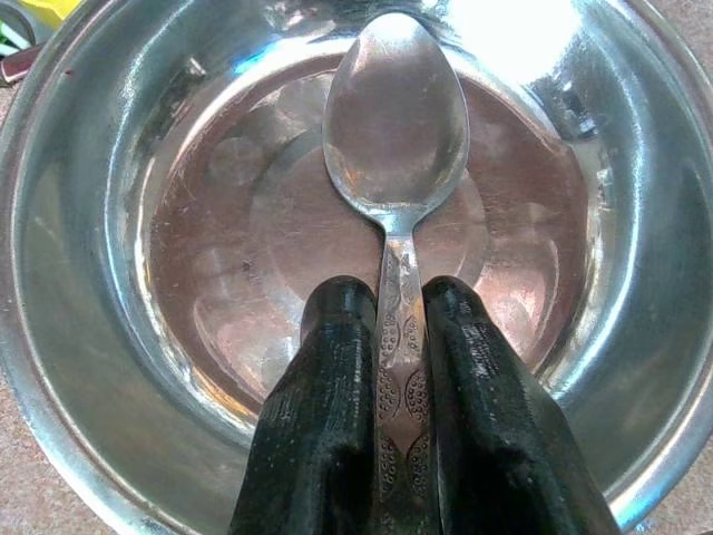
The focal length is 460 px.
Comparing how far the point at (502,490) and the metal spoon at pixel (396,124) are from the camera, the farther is the metal spoon at pixel (396,124).
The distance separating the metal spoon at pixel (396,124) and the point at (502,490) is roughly 9 centimetres.
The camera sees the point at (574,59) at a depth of 13 centimetres.
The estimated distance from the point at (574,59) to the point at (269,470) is 13 centimetres.
